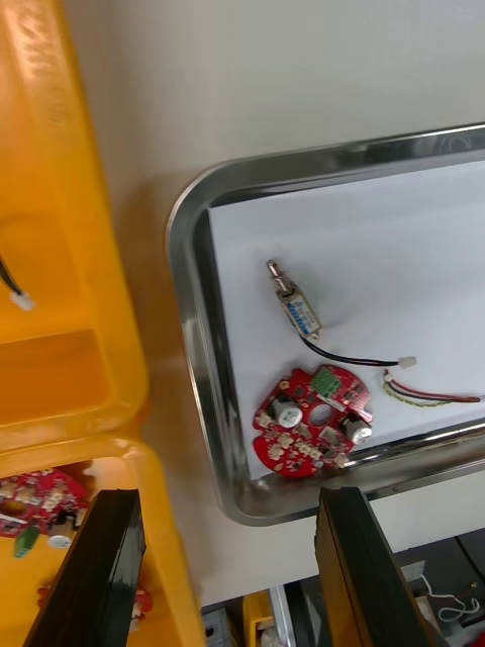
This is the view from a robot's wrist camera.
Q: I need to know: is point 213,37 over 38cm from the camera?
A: no
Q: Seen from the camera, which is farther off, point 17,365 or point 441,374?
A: point 441,374
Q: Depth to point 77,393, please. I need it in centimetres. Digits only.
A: 18.4
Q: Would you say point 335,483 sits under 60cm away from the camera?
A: yes
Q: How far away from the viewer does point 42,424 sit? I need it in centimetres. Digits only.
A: 17.3
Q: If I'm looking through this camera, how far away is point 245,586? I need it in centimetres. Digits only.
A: 38.1
